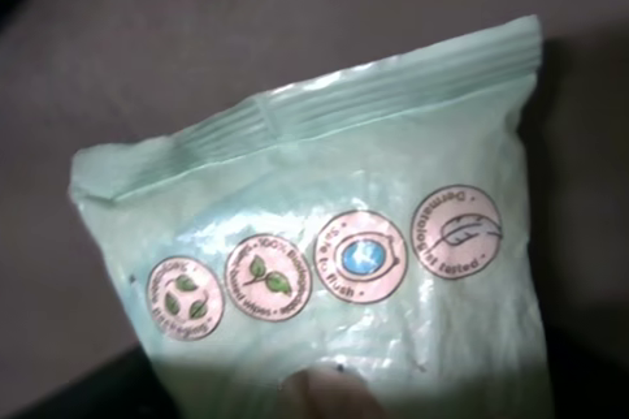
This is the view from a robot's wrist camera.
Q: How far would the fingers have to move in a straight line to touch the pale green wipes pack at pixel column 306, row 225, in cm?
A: about 4.3 cm
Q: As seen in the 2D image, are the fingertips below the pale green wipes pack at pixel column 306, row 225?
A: yes
